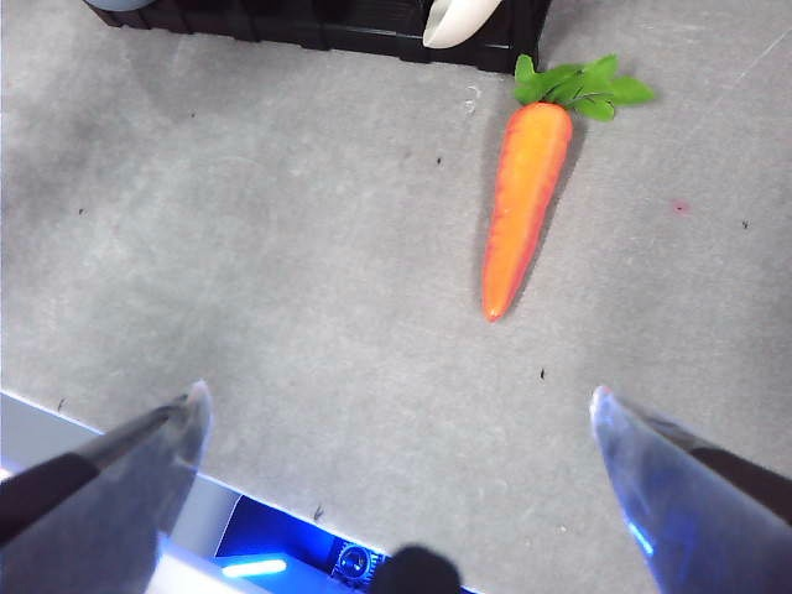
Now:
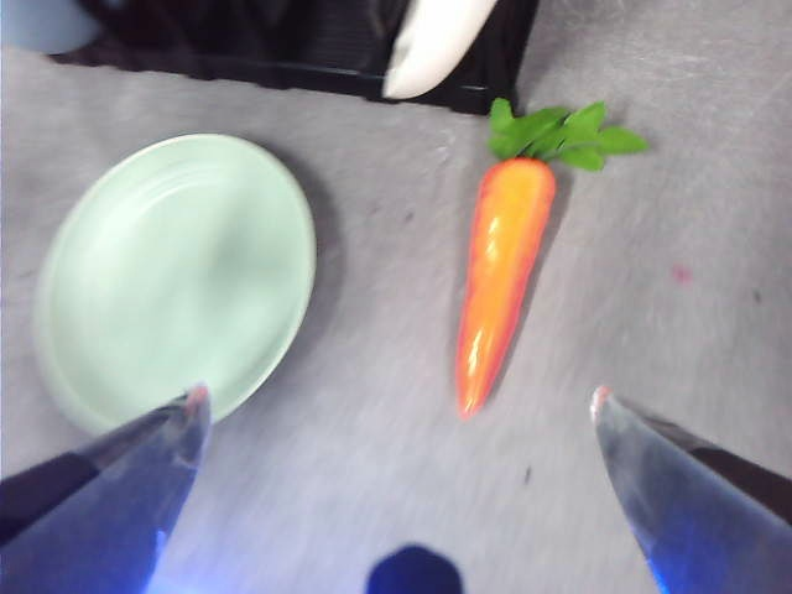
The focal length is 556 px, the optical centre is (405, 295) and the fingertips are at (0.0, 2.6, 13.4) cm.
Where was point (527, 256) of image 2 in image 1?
[547, 187]
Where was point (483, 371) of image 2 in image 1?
[505, 286]
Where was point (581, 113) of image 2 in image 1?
[596, 63]
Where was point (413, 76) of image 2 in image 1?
[450, 27]
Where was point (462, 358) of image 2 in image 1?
[486, 274]
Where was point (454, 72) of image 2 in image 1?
[486, 26]
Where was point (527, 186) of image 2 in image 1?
[548, 126]
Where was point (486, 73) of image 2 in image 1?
[513, 33]
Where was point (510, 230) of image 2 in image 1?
[532, 164]
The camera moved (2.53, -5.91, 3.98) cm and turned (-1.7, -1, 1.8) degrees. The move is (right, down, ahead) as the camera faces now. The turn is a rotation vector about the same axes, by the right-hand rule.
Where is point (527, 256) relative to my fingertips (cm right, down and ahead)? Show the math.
In image 1: (547, 187)
Lens distortion: small
Corrected for the turn = (547, 187) rotated by (1.7, 1, -1.8) degrees = (555, 165)
Shift in y = 165 − 256 = -91 px
Pixels from centre = 165 − 295 = -130 px
Depth = (focal length × move down − pixels from centre × move ahead) / shift = (556 × (-5.91) − (-130) × 3.98) / (-91) = (-3285.96 − (-517.4)) / (-91) = -2768.56 / (-91) = 30.4 cm
Right of the camera = (x − centre x) × depth / focal length = (527 − 405) × 30.4 / 556 = 6.7 cm
Down from the camera = (y − centre y) × depth / focal length = (256 − 295) × 30.4 / 556 = -2.1 cm
From the fingertips = (right, down, depth) − fingertips = (6.7, -2.1, 30.4) − (0.0, 2.6, 13.4) = (6.7, -4.7, 17.0) cm
Is that point where the fingertips would close? no
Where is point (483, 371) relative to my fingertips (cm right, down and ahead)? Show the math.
In image 1: (505, 286)
Lens distortion: small
Corrected for the turn = (505, 286) rotated by (1.7, 1, -1.8) degrees = (515, 266)
Shift in y = 266 − 371 = -105 px
Pixels from centre = 266 − 295 = -29 px
Depth = (focal length × move down − pixels from centre × move ahead) / shift = (556 × (-5.91) − (-29) × 3.98) / (-105) = (-3285.96 − (-115.42)) / (-105) = -3170.54 / (-105) = 30.2 cm
Right of the camera = (x − centre x) × depth / focal length = (483 − 405) × 30.2 / 556 = 4.2 cm
Down from the camera = (y − centre y) × depth / focal length = (371 − 295) × 30.2 / 556 = 4.1 cm
From the fingertips = (right, down, depth) − fingertips = (4.2, 4.1, 30.2) − (0.0, 2.6, 13.4) = (4.2, 1.5, 16.8) cm
Is that point where the fingertips would close? no
